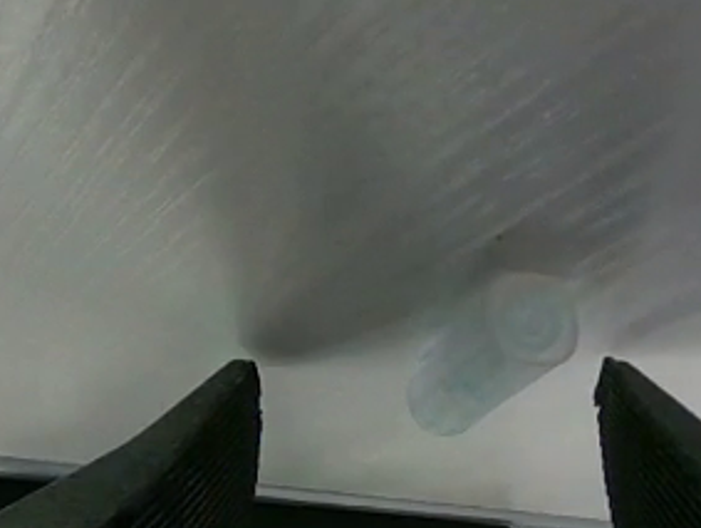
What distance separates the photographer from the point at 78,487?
100 mm

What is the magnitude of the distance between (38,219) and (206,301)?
0.029 m

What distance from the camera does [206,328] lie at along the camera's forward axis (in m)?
0.146

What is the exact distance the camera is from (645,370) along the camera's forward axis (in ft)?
0.541

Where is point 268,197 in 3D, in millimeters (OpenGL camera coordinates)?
(-9, 7, -106)

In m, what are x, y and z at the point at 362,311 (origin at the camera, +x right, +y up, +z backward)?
(0.002, -0.007, -0.139)

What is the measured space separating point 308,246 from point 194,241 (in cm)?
1.3

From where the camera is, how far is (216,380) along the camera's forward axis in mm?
138

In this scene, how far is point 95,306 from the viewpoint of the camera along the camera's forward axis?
0.450ft

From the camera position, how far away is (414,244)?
0.117 m

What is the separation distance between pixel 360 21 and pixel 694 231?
0.056m

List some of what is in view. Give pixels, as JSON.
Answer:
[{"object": "small clear pen cap", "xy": [491, 353]}]

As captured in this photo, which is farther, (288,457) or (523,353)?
(288,457)

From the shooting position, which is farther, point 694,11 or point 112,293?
point 112,293

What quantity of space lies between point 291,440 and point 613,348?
3.28 inches

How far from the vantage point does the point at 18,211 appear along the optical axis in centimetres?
11.0

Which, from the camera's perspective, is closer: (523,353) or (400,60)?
(400,60)

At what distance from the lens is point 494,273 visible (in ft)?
0.413
